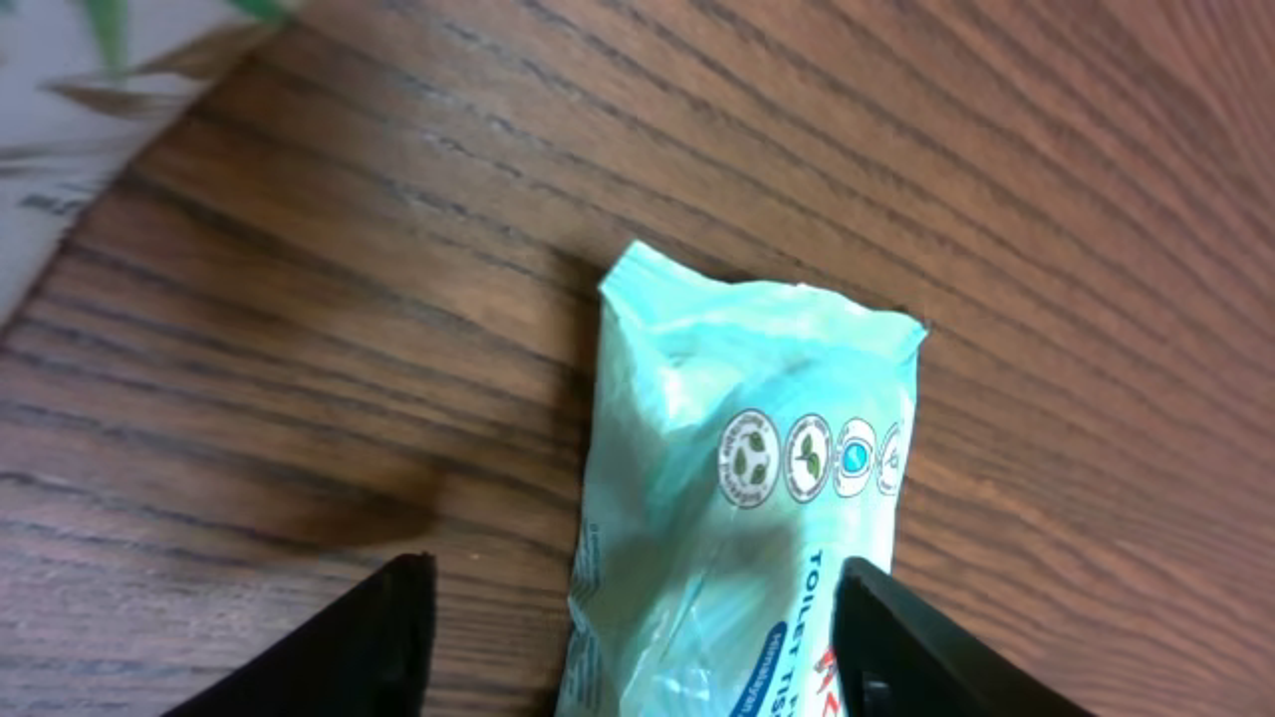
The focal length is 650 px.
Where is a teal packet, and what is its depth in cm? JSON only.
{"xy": [754, 401], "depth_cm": 10.5}
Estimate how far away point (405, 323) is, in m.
0.097
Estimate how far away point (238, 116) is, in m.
0.080
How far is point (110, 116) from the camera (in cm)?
7.5
